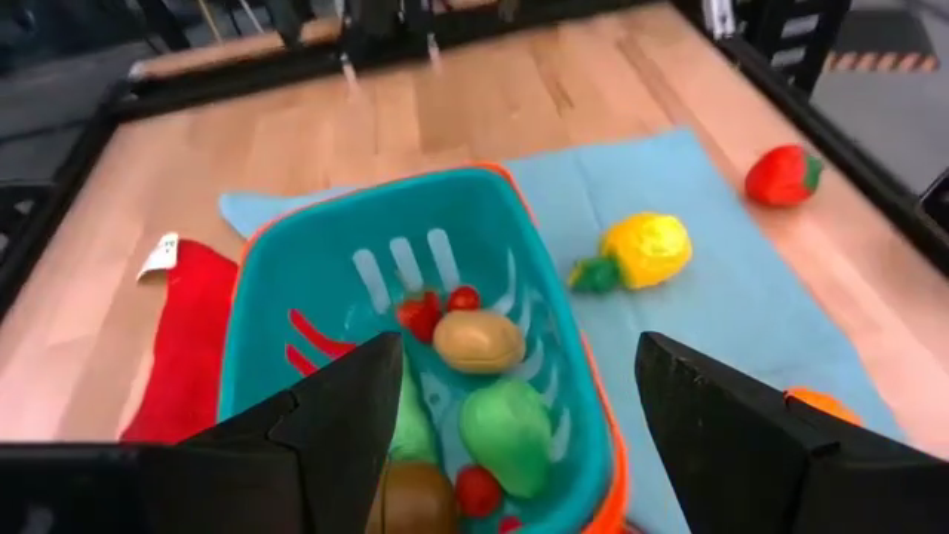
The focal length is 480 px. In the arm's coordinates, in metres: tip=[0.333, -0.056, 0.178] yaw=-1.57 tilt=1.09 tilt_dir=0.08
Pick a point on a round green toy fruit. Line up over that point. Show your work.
Round green toy fruit: pixel (506, 417)
Where the gripper would land: (546, 502)
Error right in the picture ≈ -0.017 m
Error up in the picture ≈ 0.051 m
Picture right, in the arm's axes = (cos(yaw), sin(yaw)) = (cos(-1.57), sin(-1.57)) = (0.001, -1.000)
Picture up, in the arm's axes = (-sin(yaw), cos(yaw)) = (1.000, 0.001)
Move = error right · picture right + error up · picture up = -0.017 · (0.001, -1.000) + 0.051 · (1.000, 0.001) = (0.051, 0.017) m
New position = tip + move = (0.333, -0.056) + (0.051, 0.017) = (0.384, -0.039) m
Length of the move = √(0.051² + 0.017²) = 0.054 m
Lined up before the move (within 0.02 m)? 0.054 ≥ 0.02, so no
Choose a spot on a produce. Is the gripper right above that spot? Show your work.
Produce: pixel (479, 340)
Where the gripper would land: (546, 502)
Error right in the picture ≈ -0.032 m
Error up in the picture ≈ 0.103 m
Picture right, in the arm's axes = (cos(yaw), sin(yaw)) = (cos(-1.57), sin(-1.57)) = (0.001, -1.000)
Picture up, in the arm's axes = (-sin(yaw), cos(yaw)) = (1.000, 0.001)
Move = error right · picture right + error up · picture up = -0.032 · (0.001, -1.000) + 0.103 · (1.000, 0.001) = (0.103, 0.032) m
New position = tip + move = (0.333, -0.056) + (0.103, 0.032) = (0.436, -0.024) m
Length of the move = √(0.103² + 0.032²) = 0.108 m
Lined up (within 0.02 m)? 0.108 ≥ 0.02, so no
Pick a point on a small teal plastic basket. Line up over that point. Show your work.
Small teal plastic basket: pixel (433, 230)
Where the gripper would land: (546, 502)
Error right in the picture ≈ -0.062 m
Error up in the picture ≈ 0.188 m
Picture right, in the arm's axes = (cos(yaw), sin(yaw)) = (cos(-1.57), sin(-1.57)) = (0.001, -1.000)
Picture up, in the arm's axes = (-sin(yaw), cos(yaw)) = (1.000, 0.001)
Move = error right · picture right + error up · picture up = -0.062 · (0.001, -1.000) + 0.188 · (1.000, 0.001) = (0.188, 0.062) m
New position = tip + move = (0.333, -0.056) + (0.188, 0.062) = (0.521, 0.006) m
Length of the move = √(0.188² + 0.062²) = 0.198 m
Lined up before the move (within 0.02 m)? 0.198 ≥ 0.02, so no
